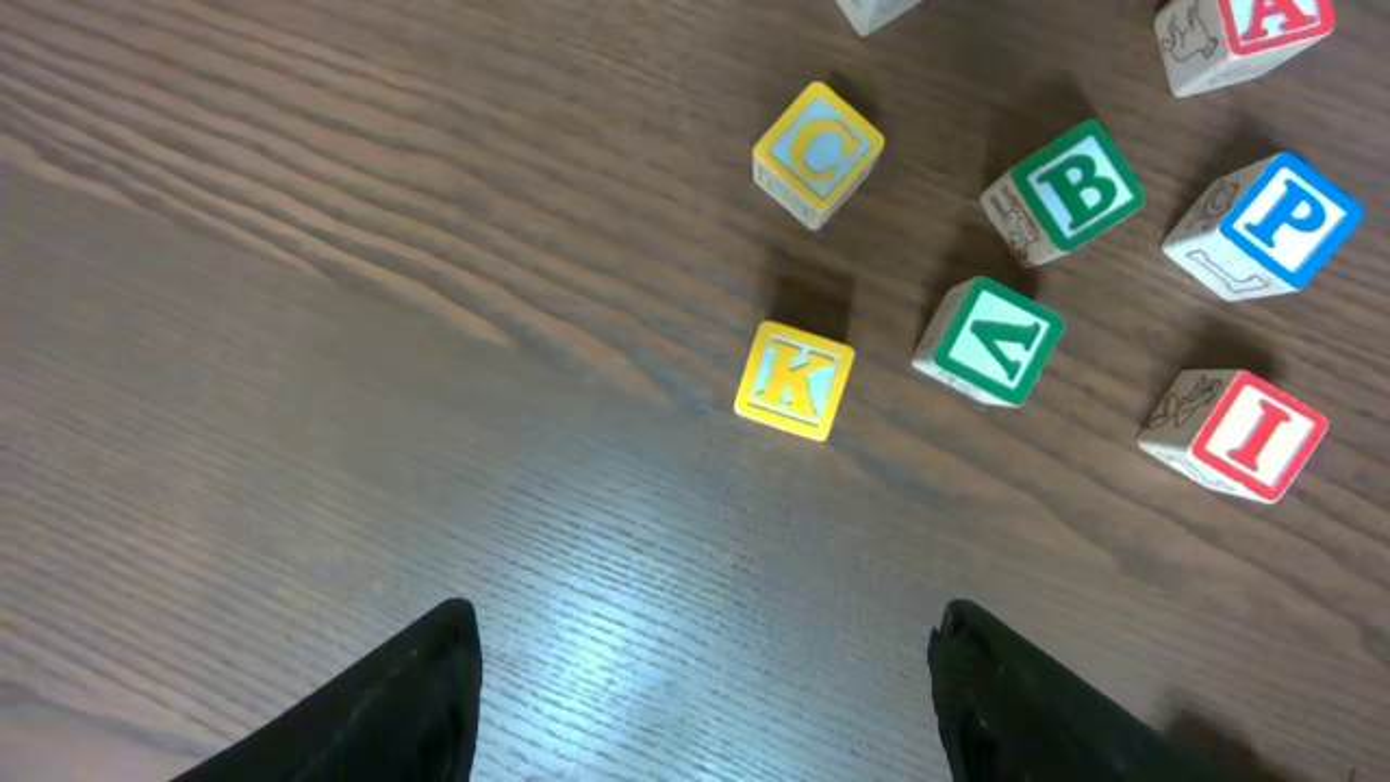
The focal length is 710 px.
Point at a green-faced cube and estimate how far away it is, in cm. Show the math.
Pixel: (991, 337)
Endpoints: (965, 391), (1014, 292)
Apparent span = √((1014 - 965)² + (391 - 292)²) = 110 px
Real span ≈ 3.3 cm
Depth = focal length · real span / apparent span = 710 · 3.3 / 110 = 21.3 cm
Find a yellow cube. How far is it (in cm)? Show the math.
Pixel: (798, 361)
Endpoints: (746, 365), (841, 396)
Apparent span = √((841 - 746)² + (396 - 365)²) = 100 px
Real span ≈ 3.0 cm
Depth = focal length · real span / apparent span = 710 · 3.0 / 100 = 21.3 cm
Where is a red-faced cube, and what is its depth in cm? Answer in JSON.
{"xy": [1232, 433], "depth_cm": 20.5}
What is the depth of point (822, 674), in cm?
24.6
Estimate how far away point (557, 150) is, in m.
0.25
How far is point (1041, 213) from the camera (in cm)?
20.8
